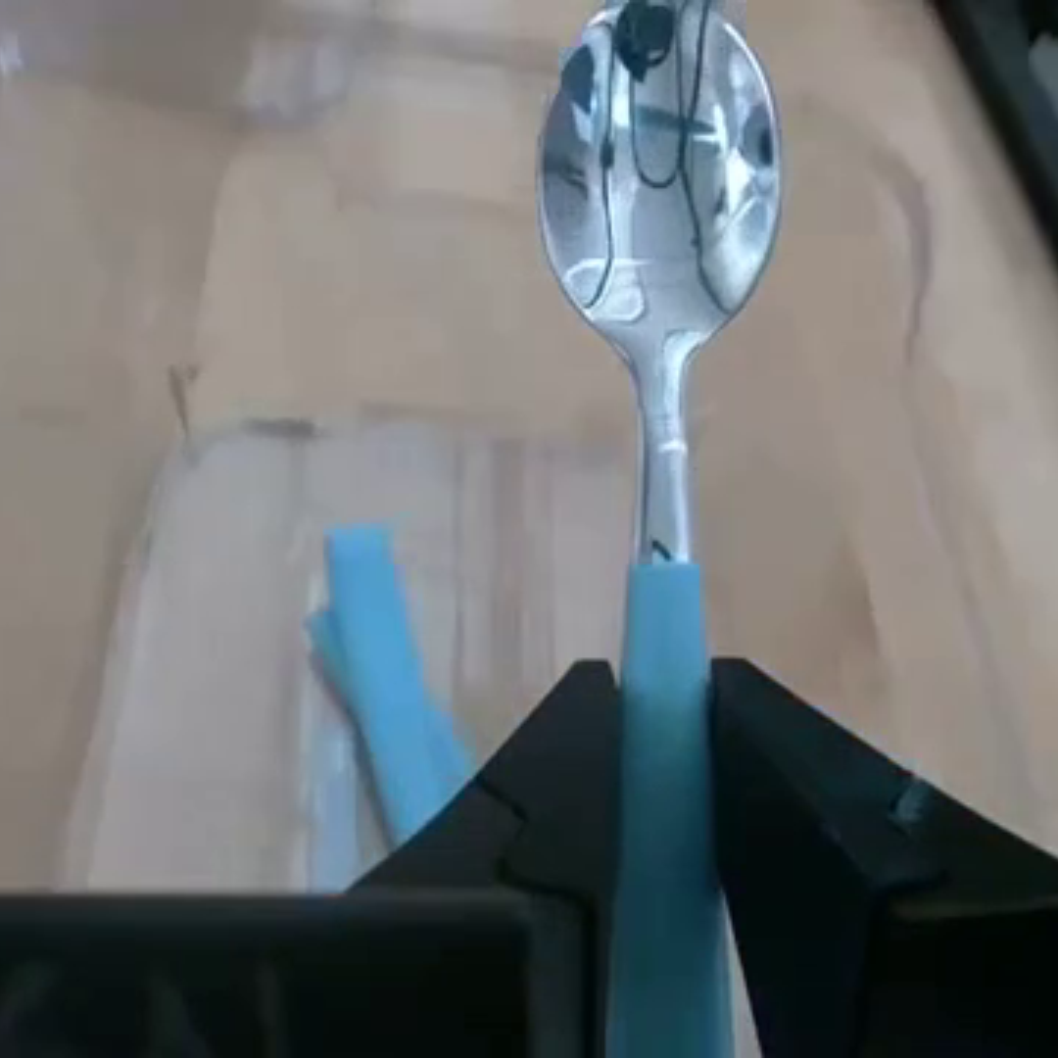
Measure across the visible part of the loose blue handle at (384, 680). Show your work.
Actual size ≈ 2.1 cm
Edge pixels: (335, 697), (424, 667)
Size in pixels = √((424 - 335)² + (697 - 667)²) = 94 px
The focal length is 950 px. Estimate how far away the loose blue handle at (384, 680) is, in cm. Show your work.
Depth = focal length · actual size / size in pixels = 950 · 2.1 / 94 = 21.2 cm
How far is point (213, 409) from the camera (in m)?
0.25
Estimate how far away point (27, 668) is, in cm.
20.5
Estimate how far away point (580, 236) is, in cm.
11.3
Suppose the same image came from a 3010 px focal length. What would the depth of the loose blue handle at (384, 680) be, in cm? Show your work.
Depth = focal length · actual size / size in pixels = 3010 · 2.1 / 94 = 67.2 cm
